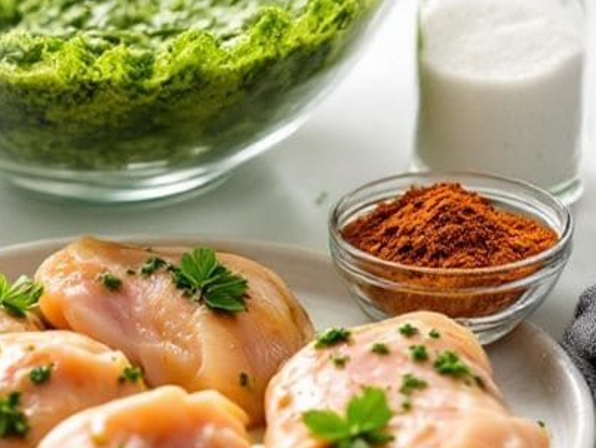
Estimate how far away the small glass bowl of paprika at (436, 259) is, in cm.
111.9
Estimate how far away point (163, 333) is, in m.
1.09
